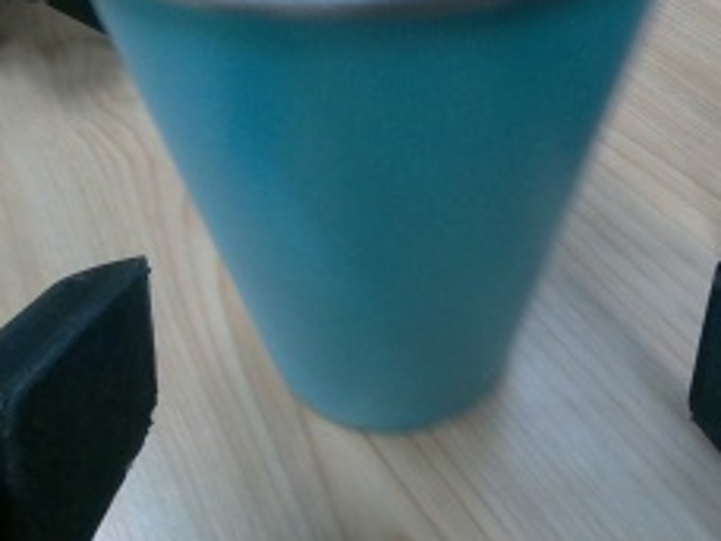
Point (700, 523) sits 0.134 metres from the camera.
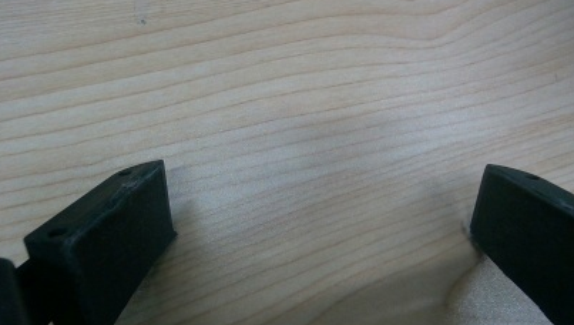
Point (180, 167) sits 0.125 metres from the camera.
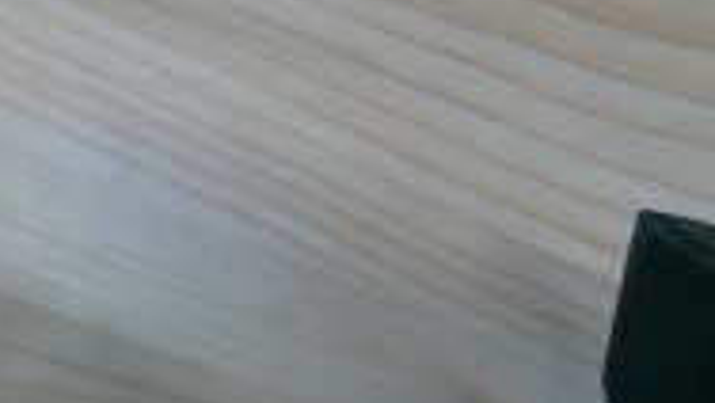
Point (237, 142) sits 0.137 metres from the camera.
